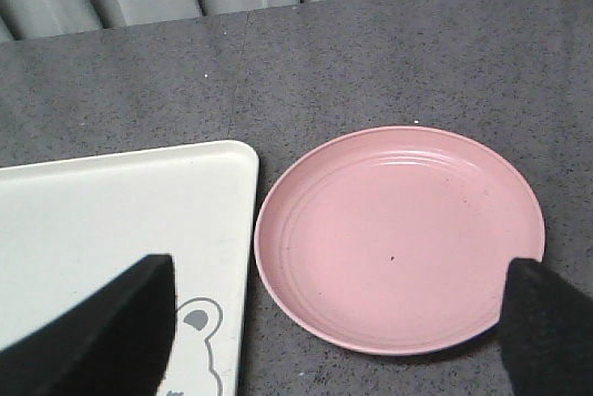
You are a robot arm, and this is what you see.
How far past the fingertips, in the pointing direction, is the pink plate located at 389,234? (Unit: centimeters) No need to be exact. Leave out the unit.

26

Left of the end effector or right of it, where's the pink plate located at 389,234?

right

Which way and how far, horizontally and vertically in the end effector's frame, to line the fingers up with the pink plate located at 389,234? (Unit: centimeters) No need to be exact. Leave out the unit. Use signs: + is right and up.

[4, -13]

